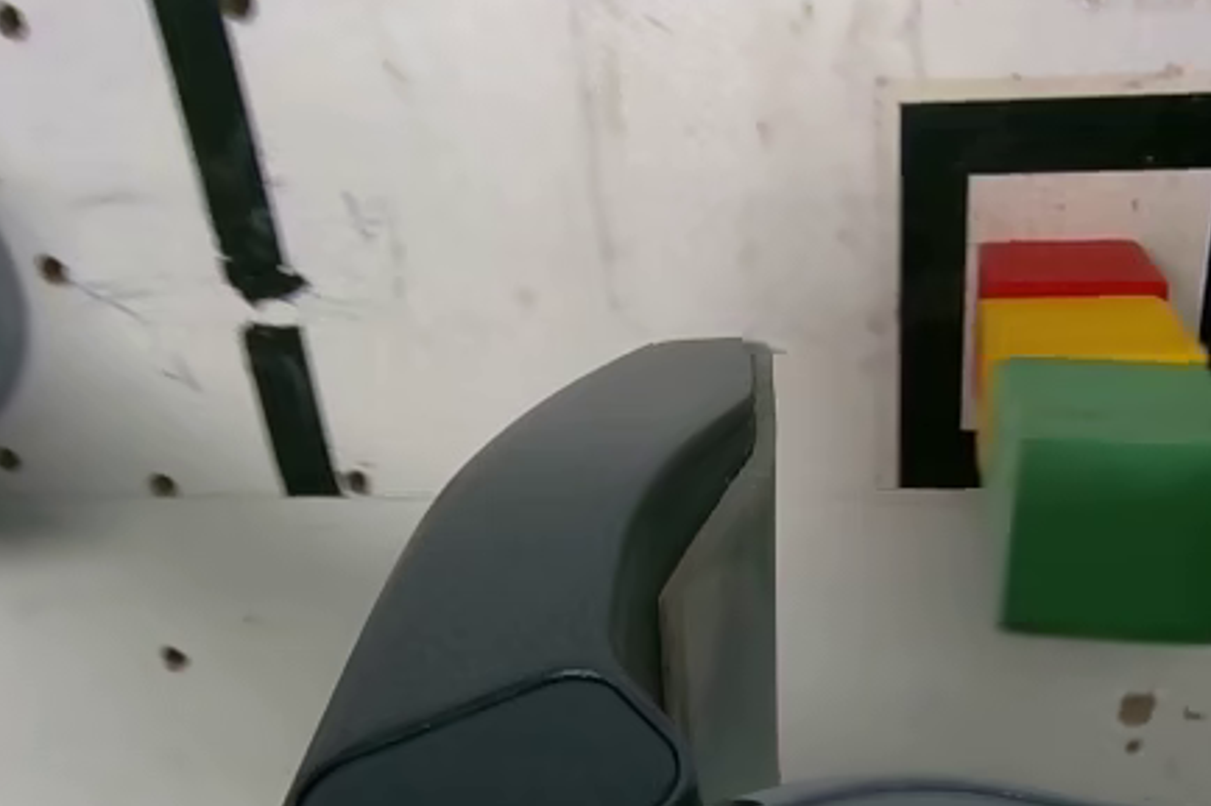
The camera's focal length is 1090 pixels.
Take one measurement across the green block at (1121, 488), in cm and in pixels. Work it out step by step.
True size ≈ 5.2 cm
Endpoints: (1113, 636), (1129, 363)
Apparent size = √((1129 - 1113)² + (636 - 363)²) = 273 px
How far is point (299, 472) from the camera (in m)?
0.336
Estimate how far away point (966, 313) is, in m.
0.292
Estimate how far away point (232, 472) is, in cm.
33.9
